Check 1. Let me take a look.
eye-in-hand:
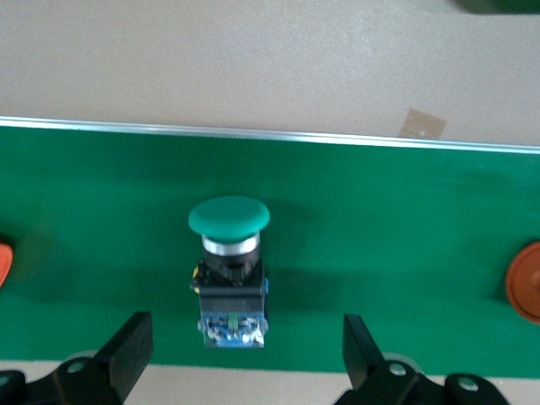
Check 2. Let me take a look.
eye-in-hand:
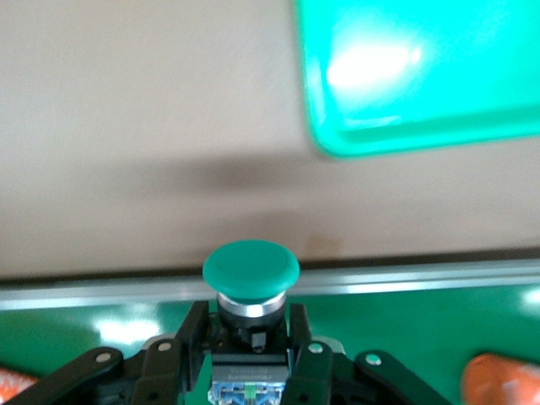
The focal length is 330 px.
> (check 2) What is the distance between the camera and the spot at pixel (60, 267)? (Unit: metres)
0.292 m.
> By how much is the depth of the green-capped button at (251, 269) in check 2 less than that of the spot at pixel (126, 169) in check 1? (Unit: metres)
0.037 m.
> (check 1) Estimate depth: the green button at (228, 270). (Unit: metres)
0.165 m.
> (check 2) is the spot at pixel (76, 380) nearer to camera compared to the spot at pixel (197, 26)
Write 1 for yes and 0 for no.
1
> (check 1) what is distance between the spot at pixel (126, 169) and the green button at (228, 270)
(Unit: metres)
0.075 m.
